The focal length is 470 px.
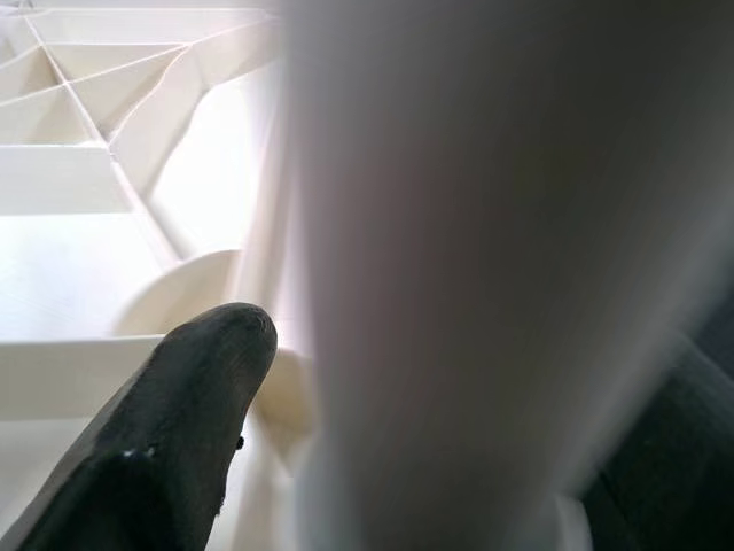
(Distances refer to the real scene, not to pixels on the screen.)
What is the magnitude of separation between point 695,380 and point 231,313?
0.078 metres

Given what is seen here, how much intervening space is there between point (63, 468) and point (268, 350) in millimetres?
43

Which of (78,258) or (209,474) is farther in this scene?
(78,258)

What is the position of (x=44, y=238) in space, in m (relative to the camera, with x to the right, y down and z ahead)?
(-0.134, -0.012, 0.192)

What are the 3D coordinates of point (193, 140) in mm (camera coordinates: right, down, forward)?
(-95, -69, 253)

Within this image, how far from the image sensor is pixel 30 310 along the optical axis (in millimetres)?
158

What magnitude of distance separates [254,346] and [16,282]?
0.137 meters

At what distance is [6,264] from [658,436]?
0.215 m

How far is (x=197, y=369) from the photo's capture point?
6.9 centimetres

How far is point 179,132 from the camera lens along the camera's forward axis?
0.261m

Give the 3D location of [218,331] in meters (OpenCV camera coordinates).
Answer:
(-0.026, 0.011, 0.081)

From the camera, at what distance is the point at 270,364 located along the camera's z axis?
98 mm

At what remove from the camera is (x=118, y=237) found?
0.630 ft

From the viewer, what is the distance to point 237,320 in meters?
0.089

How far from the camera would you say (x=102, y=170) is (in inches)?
8.44

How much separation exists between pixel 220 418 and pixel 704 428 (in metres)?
0.067

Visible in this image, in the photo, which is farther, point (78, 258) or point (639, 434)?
point (78, 258)

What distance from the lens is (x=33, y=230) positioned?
196 millimetres

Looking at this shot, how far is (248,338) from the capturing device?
0.284 ft
